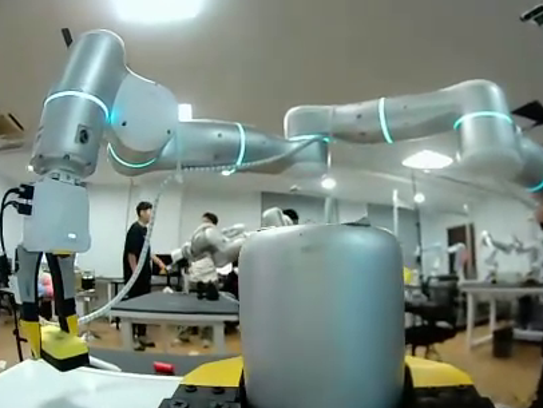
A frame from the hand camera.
1. How far away does the spot at pixel [500, 129] sit from the point where this was shot?
[A] 0.37m
[B] 0.79m
[A] 0.37m
2. For this image, determine the depth of the spot at pixel [138, 68].
[A] 1.16m
[B] 2.22m
[C] 0.32m
[D] 0.61m
[B] 2.22m
3. Can you tell if the spot at pixel [103, 181] is closer to the camera than the spot at pixel [355, 20]?
[A] Yes
[B] No
[B] No
4. From the camera, how far is the spot at pixel [280, 339]?
[A] 0.25m
[B] 0.07m
[C] 0.48m
[D] 0.13m
[B] 0.07m
